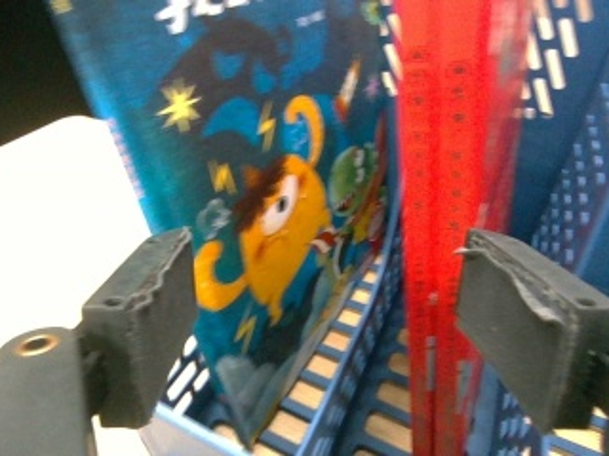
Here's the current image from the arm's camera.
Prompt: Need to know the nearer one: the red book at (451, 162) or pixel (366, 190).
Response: red book at (451, 162)

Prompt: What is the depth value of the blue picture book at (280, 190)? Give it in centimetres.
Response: 21

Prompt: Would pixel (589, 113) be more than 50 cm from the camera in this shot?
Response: no

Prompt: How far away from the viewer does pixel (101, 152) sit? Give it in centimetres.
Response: 52

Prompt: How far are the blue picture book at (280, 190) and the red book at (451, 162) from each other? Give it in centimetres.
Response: 10

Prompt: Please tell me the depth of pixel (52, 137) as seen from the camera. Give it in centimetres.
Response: 55

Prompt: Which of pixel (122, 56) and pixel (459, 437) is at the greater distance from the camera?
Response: pixel (459, 437)

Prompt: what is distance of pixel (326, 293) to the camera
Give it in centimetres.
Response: 28

